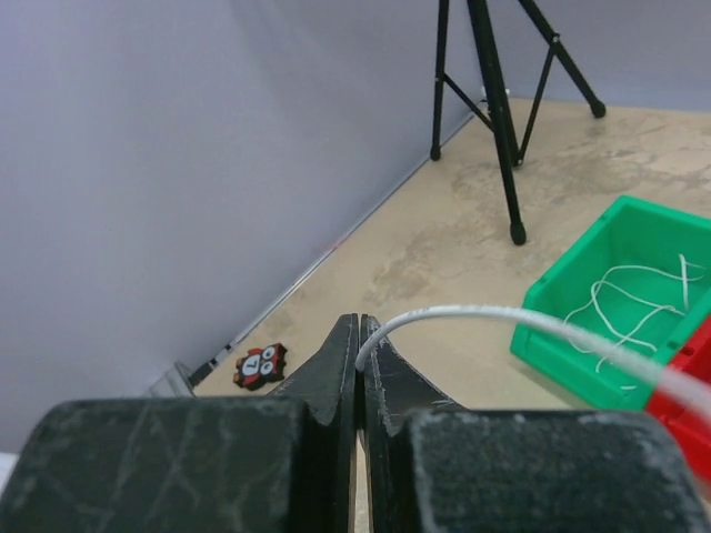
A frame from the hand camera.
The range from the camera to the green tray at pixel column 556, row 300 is 40.8 centimetres.
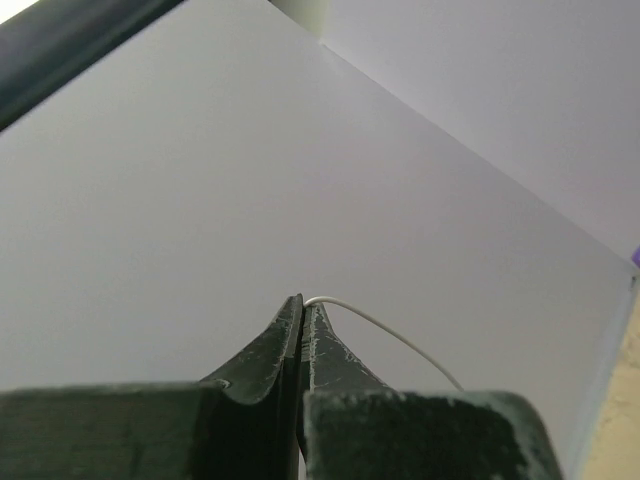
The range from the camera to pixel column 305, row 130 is 83.8 centimetres.
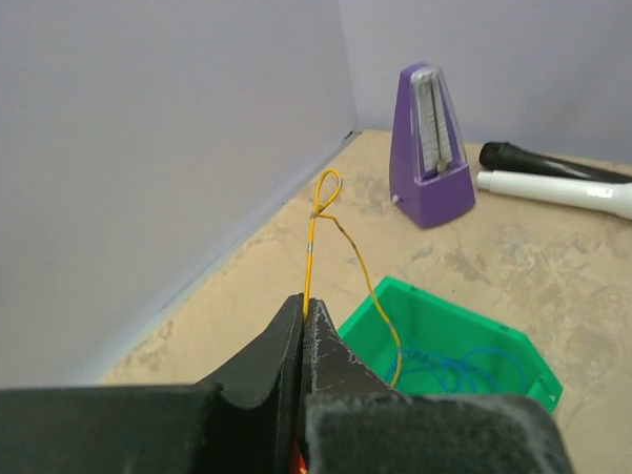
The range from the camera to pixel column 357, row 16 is 73.2 centimetres.
